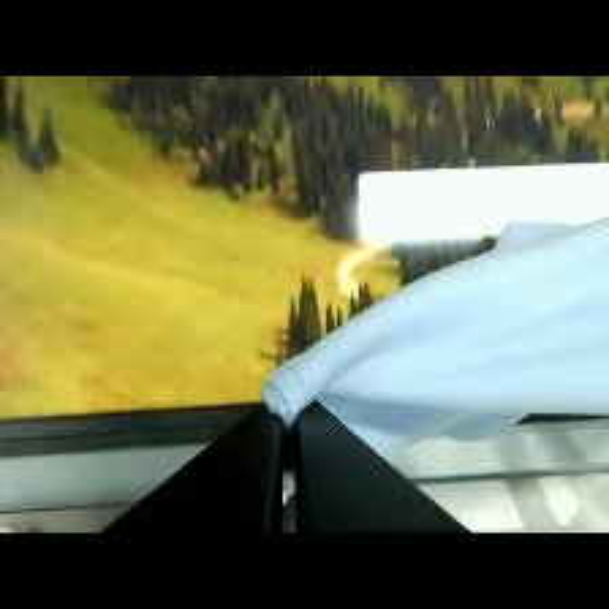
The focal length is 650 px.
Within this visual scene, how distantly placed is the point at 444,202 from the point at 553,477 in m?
0.224

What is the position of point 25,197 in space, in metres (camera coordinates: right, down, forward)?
(-0.202, -0.092, 0.509)

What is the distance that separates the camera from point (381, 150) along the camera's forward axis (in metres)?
0.514

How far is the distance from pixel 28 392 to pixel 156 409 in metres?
0.098

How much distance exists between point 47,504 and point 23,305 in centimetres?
15.2

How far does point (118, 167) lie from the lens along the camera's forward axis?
512mm

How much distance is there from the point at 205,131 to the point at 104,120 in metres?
0.080

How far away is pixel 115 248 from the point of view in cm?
50.6

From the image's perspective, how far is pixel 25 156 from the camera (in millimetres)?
512

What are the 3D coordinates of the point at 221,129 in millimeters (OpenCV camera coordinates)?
(-49, -147, 515)

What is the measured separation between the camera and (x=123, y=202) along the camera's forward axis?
20.04 inches

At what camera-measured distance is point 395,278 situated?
504 millimetres

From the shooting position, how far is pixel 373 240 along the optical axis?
1.665 feet

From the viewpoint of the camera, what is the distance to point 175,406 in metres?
0.496

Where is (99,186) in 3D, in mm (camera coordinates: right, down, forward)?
(-145, -101, 510)

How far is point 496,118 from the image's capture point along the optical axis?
518 mm

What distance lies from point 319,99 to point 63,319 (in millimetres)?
263

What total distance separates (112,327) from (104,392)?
0.050 metres
